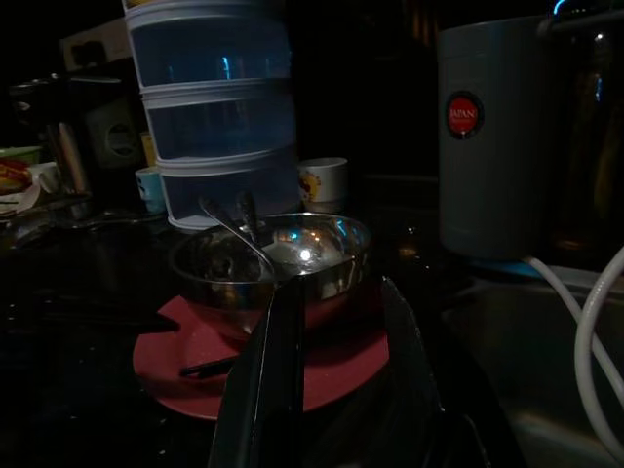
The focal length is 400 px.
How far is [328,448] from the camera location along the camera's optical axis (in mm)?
234

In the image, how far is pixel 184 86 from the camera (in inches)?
20.53

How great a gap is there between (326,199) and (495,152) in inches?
11.11

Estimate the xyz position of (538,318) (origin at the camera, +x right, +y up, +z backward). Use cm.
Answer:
(23.9, -9.5, -40.8)

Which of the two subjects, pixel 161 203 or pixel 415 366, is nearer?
pixel 415 366

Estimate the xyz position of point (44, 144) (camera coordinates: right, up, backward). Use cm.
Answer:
(-50.8, 15.8, -73.4)

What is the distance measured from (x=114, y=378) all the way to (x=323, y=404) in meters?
0.176

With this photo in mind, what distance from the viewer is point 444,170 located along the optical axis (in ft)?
1.432

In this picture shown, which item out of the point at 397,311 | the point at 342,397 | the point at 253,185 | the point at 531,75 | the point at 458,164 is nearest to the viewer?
the point at 397,311

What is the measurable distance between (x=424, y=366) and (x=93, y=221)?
2.512ft

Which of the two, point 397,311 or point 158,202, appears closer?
point 397,311

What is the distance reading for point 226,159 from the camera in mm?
549

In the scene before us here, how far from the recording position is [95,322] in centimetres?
24.6

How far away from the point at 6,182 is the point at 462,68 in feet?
3.231

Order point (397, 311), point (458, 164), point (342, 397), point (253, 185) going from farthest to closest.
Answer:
1. point (253, 185)
2. point (458, 164)
3. point (342, 397)
4. point (397, 311)

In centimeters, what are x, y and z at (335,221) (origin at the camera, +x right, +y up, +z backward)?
(2.2, 0.6, -35.8)

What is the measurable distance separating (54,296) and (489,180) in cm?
38.8

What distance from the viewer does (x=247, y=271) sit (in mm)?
360

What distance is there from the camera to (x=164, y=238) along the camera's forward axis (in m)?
0.603

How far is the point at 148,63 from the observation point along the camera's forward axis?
0.566 metres

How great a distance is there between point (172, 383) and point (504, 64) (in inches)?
15.19

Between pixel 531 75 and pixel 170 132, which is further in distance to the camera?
pixel 170 132

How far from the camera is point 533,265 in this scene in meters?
0.420
